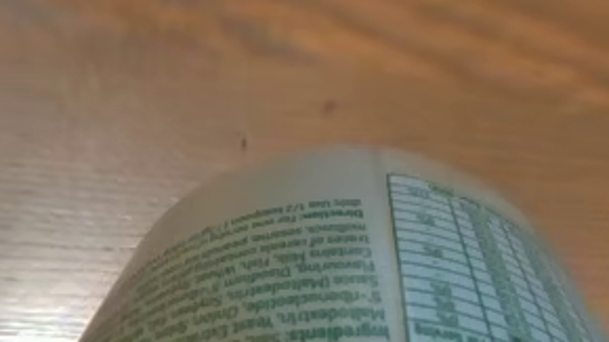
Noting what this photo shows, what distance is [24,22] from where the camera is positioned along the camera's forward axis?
0.810ft

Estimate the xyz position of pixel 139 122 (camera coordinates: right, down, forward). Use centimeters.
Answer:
(-6.4, -1.9, 26.6)

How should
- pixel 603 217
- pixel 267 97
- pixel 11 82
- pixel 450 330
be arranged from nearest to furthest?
pixel 450 330, pixel 11 82, pixel 267 97, pixel 603 217

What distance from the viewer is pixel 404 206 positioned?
7.6 centimetres

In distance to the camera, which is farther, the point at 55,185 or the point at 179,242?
the point at 55,185

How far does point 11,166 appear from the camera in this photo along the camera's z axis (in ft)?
0.838

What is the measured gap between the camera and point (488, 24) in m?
0.304

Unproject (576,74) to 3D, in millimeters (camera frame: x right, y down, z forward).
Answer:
(131, -46, 324)

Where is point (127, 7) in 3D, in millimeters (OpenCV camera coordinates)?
(-66, -61, 256)

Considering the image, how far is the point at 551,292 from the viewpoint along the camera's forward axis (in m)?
0.074

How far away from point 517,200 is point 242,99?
0.475ft

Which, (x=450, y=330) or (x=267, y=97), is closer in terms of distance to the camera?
(x=450, y=330)

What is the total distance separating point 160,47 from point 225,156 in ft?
0.164

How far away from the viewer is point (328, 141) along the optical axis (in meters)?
0.292

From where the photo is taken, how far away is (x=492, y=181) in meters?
0.321

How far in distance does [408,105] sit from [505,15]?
6.2cm

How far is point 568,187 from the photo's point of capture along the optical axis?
33.6 centimetres

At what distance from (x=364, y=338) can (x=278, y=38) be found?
0.751 ft

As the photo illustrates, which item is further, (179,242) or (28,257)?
(28,257)

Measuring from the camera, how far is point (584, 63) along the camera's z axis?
32.4 centimetres

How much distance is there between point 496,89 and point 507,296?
25.8 centimetres

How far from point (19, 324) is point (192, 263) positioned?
0.224 meters

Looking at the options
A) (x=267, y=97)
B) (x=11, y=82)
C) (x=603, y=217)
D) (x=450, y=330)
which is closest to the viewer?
(x=450, y=330)
